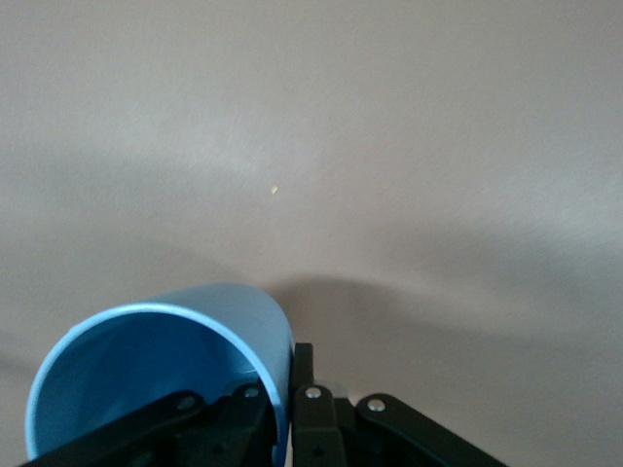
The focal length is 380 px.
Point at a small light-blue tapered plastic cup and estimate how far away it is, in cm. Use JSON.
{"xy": [206, 340], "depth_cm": 21.1}
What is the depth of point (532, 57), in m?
0.22
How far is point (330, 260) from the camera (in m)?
0.25
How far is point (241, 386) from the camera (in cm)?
12.5
